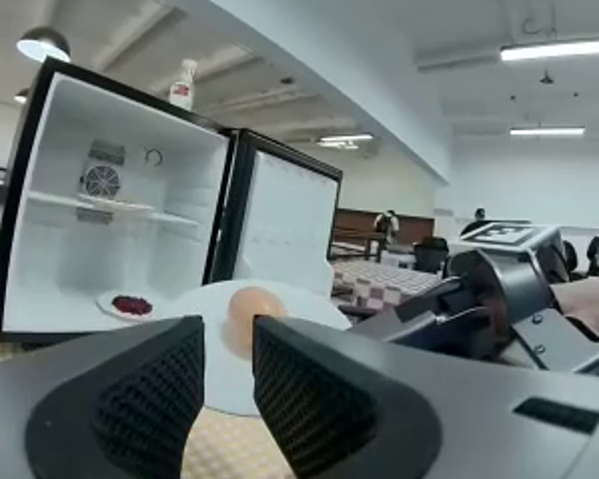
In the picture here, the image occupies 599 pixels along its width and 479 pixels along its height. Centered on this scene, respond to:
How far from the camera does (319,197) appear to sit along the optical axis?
0.853 meters

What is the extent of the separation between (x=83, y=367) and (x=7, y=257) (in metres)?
0.448

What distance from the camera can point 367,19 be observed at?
2658 millimetres

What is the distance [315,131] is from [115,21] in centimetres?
379.0

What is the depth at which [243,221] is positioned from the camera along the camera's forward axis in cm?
63.6

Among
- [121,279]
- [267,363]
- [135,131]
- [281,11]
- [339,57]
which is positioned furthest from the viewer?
[339,57]

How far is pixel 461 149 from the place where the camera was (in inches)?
234.26

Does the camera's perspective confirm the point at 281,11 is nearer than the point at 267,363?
No

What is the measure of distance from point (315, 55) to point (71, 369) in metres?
2.449

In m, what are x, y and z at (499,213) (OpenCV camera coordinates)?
(3.892, -0.342, 5.663)

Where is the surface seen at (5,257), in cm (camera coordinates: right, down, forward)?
(-42.1, 5.3, 32.1)

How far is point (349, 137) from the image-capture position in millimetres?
5426

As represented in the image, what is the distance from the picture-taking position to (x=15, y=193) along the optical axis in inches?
12.38

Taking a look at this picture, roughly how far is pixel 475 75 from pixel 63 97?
5.100 m

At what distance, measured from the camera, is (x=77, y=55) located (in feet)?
10.765

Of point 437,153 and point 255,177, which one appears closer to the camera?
point 255,177

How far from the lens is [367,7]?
2630mm

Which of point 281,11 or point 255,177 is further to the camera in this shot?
point 281,11

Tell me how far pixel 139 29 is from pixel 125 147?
3.597m

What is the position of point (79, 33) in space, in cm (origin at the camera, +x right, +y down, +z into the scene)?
(-302.5, -282.9, 282.9)

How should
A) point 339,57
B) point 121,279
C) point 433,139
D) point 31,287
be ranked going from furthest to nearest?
point 433,139 → point 339,57 → point 121,279 → point 31,287

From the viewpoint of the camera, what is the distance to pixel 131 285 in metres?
0.719

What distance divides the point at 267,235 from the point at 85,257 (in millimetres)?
436
